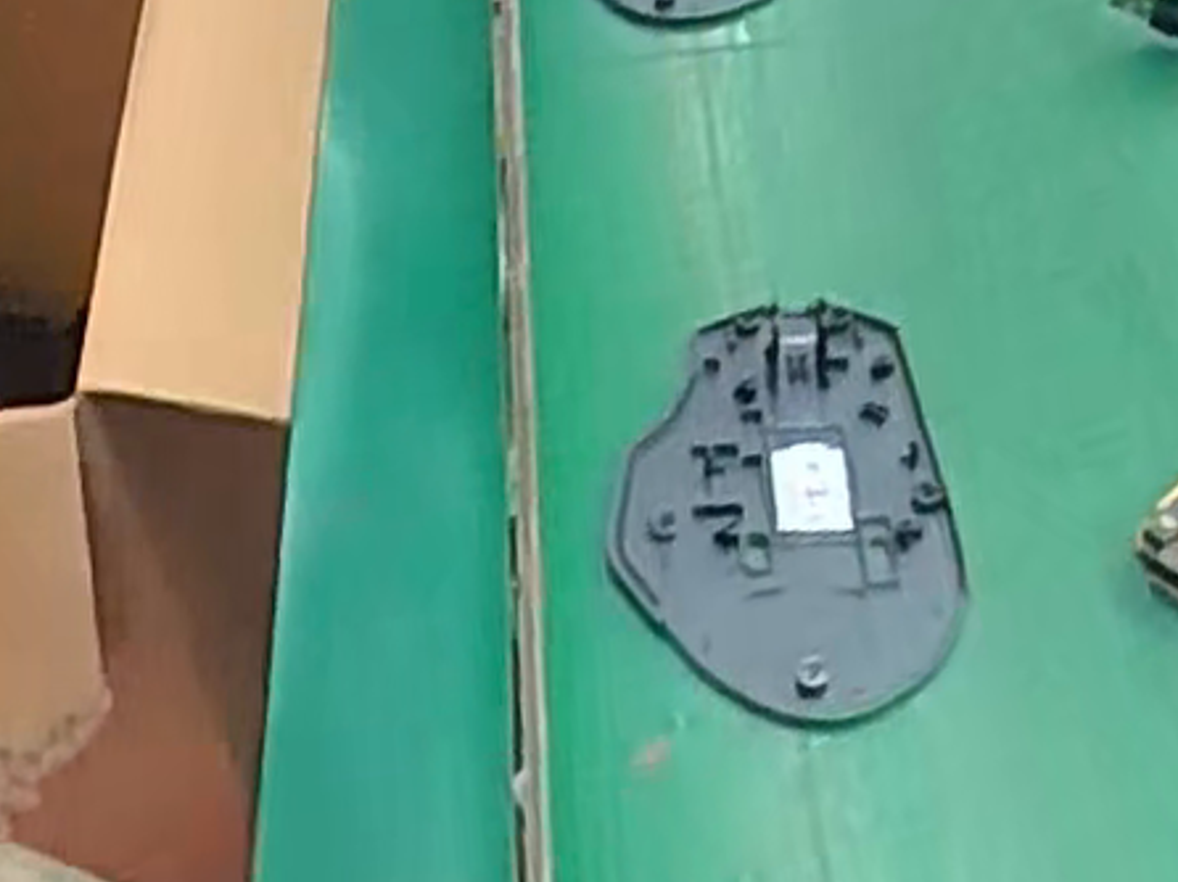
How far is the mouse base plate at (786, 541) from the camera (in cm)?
40.9
